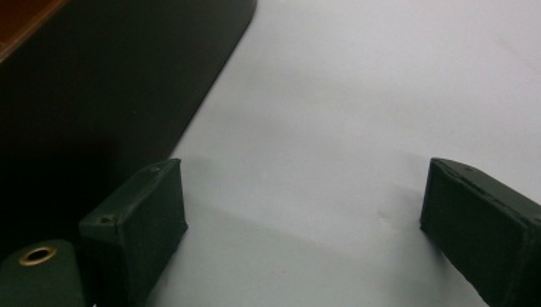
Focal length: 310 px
| Euclidean the surface at 240,156–the dark tray @ 83,77 | 3.0 inches |
